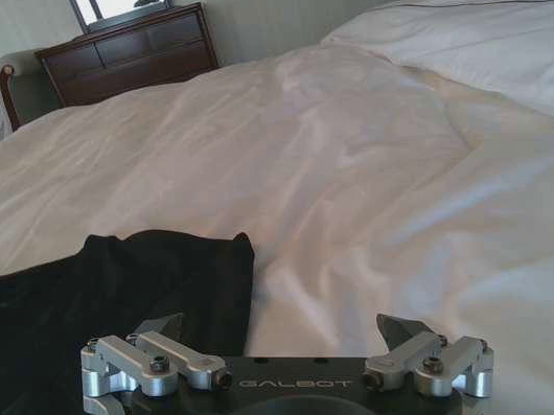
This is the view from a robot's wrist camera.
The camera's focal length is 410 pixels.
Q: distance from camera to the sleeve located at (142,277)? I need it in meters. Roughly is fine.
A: That's 0.35 m.
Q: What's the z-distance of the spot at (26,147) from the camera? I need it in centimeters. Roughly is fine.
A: 110 cm.
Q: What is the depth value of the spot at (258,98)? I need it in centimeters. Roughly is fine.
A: It's 85 cm away.
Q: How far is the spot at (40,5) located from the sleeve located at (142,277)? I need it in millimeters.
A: Looks like 3470 mm.
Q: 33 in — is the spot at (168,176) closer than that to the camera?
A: yes
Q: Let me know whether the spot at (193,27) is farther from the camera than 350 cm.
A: no
